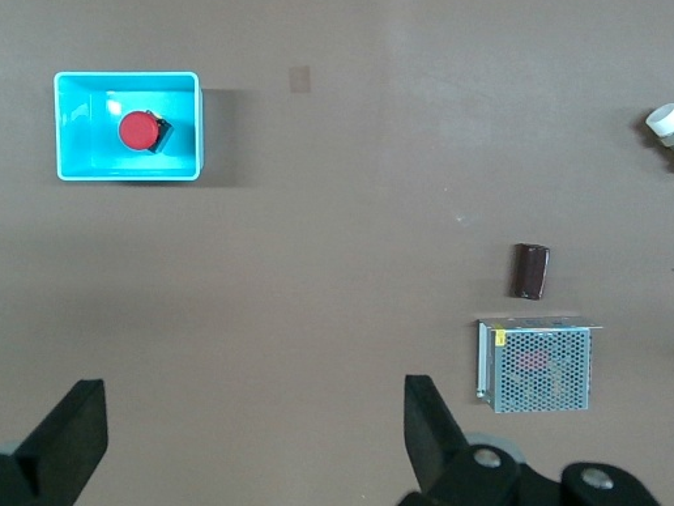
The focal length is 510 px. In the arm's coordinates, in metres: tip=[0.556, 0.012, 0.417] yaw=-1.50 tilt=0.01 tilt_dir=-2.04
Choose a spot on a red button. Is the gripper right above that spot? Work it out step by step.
Red button: pixel (139, 126)
Going straight down, the gripper lands at: (280, 218)
Offset right in the image ≈ -0.137 m
Offset up in the image ≈ 0.105 m
Image right, in the arm's axes = (cos(yaw), sin(yaw)) = (cos(-1.50), sin(-1.50)) = (0.071, -0.997)
Image up, in the arm's axes = (-sin(yaw), cos(yaw)) = (0.997, 0.071)
Move = offset right × image right + offset up × image up = -0.137 × (0.071, -0.997) + 0.105 × (0.997, 0.071) = (0.095, 0.144) m
New position = tip + move = (0.556, 0.012) + (0.095, 0.144) = (0.651, 0.156) m
Length of the move = √(0.095² + 0.144²) = 0.173 m
Lined up (within 0.02 m)? 0.173 ≥ 0.02, so no
